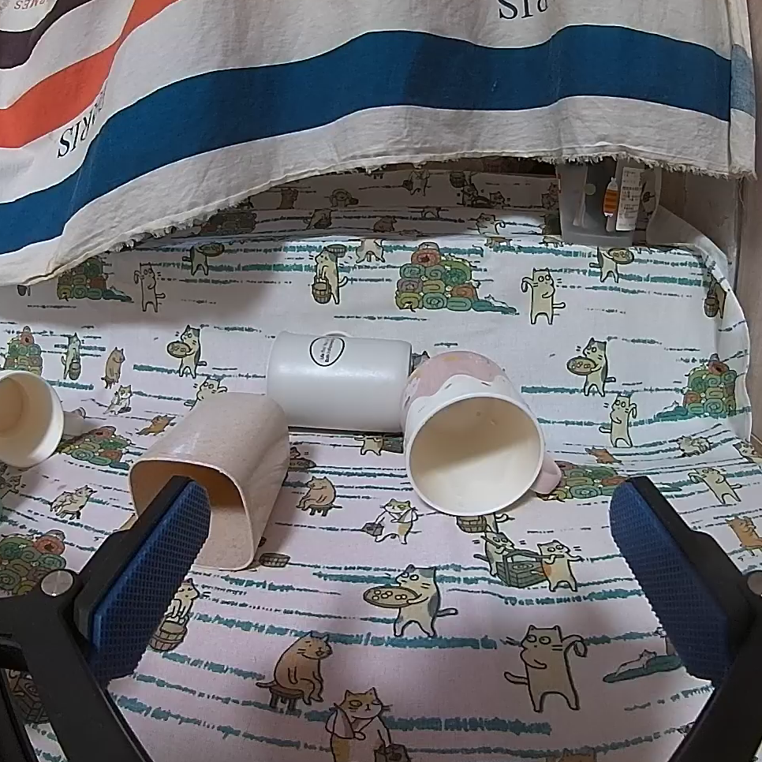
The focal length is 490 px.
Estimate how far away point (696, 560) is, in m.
0.071
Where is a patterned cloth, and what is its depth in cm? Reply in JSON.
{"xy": [522, 691], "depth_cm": 16.1}
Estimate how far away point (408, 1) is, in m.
0.320
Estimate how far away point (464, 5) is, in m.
0.357
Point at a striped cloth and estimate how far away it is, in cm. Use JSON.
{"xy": [136, 22], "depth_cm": 30.5}
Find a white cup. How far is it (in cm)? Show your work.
Location: (330, 381)
Opposite edges: (332, 429), (341, 333)
Span in pixels = sqrt((341 - 332)^2 + (429 - 333)^2) = 96 px
Actual span ≈ 7.7 cm
Depth = focal length * actual span / span in pixels = 490 * 7.7 / 96 = 39.3 cm
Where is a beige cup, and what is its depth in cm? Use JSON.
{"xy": [229, 446], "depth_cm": 23.6}
